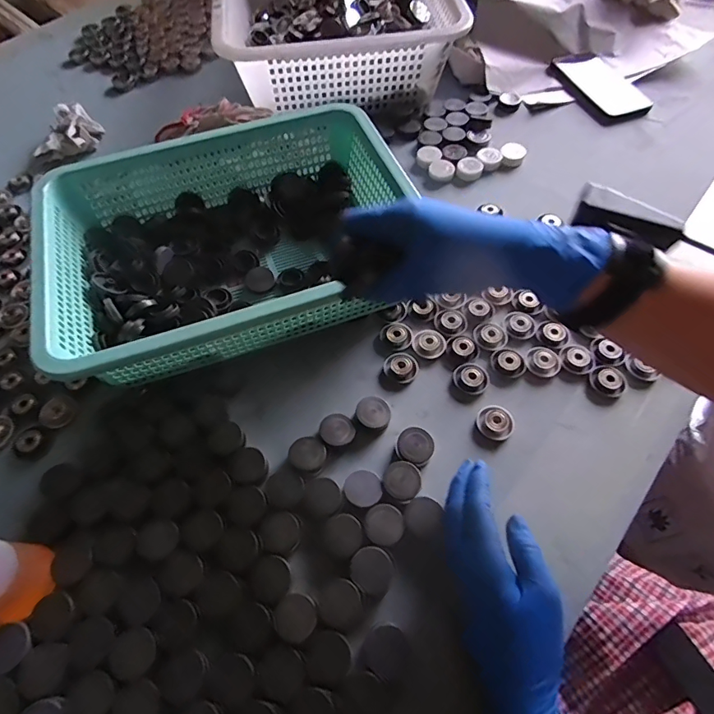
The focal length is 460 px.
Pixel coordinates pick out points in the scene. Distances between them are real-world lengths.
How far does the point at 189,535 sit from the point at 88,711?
0.414ft

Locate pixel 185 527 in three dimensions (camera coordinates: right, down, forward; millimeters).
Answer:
(-143, 142, 381)

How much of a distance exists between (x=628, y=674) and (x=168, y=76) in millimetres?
1022

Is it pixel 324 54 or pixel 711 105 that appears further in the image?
pixel 711 105

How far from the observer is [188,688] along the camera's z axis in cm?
32.5

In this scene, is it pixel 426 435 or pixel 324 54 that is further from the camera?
pixel 324 54

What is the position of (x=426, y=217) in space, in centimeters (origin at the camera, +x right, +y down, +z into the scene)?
(4.5, -9.2, 30.3)

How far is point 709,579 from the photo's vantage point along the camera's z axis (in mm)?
795

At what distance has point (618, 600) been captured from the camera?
446mm

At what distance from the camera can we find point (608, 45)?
0.797 meters

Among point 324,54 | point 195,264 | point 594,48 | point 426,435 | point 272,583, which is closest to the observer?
point 272,583

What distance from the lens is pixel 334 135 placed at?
554 mm

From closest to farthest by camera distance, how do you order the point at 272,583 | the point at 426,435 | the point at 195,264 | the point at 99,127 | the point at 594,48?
1. the point at 272,583
2. the point at 426,435
3. the point at 195,264
4. the point at 99,127
5. the point at 594,48

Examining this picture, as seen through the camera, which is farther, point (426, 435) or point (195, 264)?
point (195, 264)

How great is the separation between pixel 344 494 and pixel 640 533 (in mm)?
738

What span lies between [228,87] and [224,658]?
818 mm

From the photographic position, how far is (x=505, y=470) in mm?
417

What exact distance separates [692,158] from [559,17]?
323 mm

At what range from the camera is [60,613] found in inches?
13.92

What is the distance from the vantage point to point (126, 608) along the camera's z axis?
351 millimetres

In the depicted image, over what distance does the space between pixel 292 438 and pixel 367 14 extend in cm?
64.9

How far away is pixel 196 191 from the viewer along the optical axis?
0.552 meters

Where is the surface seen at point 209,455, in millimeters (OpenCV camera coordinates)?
(-132, 88, 410)
